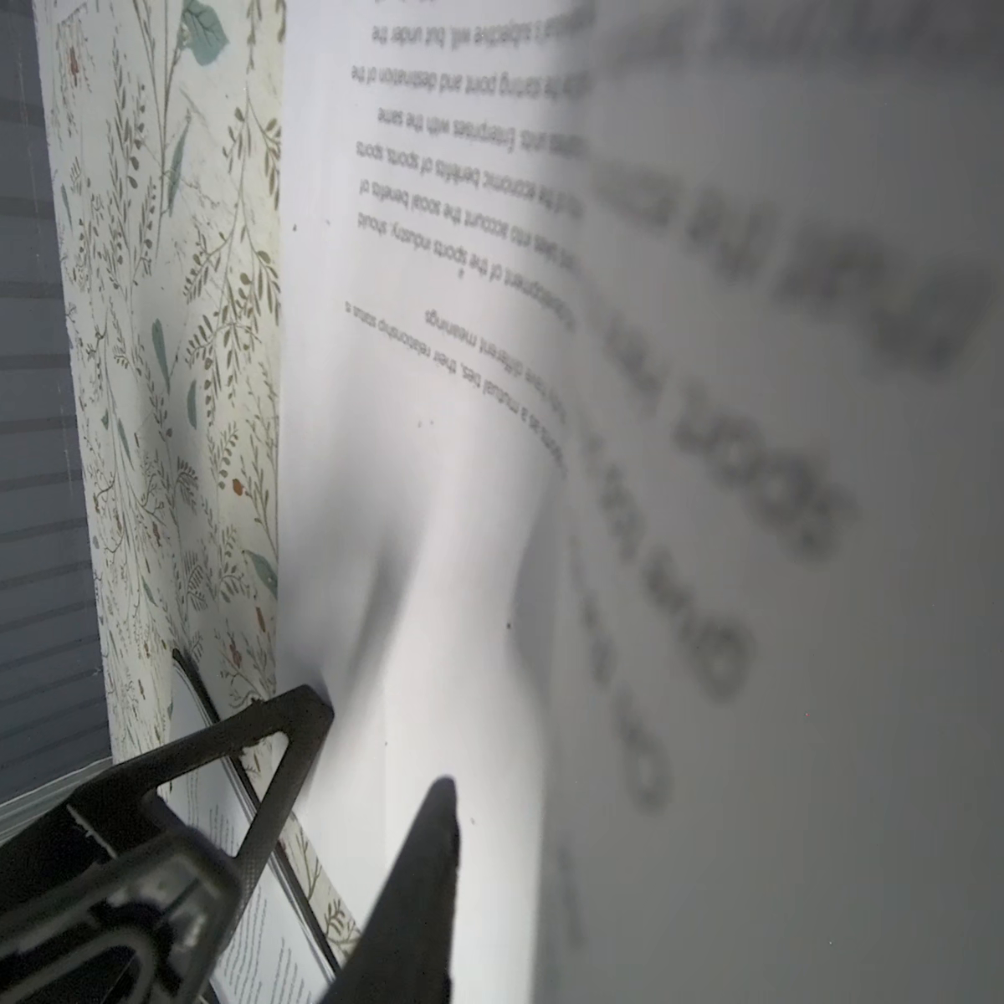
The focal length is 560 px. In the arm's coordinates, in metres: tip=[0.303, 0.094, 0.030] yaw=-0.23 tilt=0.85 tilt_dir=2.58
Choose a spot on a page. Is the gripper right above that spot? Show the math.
Page: at (945, 695)
Spot straight below the gripper: (573, 757)
Error right in the picture ≈ 0.053 m
Error up in the picture ≈ 0.036 m
Picture right, in the arm's axes = (cos(yaw), sin(yaw)) = (cos(-0.23), sin(-0.23)) = (0.974, -0.228)
Picture up, in the arm's axes = (-sin(yaw), cos(yaw)) = (0.228, 0.974)
Move = error right * picture right + error up * picture up = 0.053 * (0.974, -0.228) + 0.036 * (0.228, 0.974) = (0.060, 0.023) m
New position = tip + move = (0.303, 0.094) + (0.060, 0.023) = (0.363, 0.117) m
Length of the move = sqrt(0.060^2 + 0.023^2) = 0.064 m
Lined up (within 0.02 m)? 0.064 >= 0.02, so no
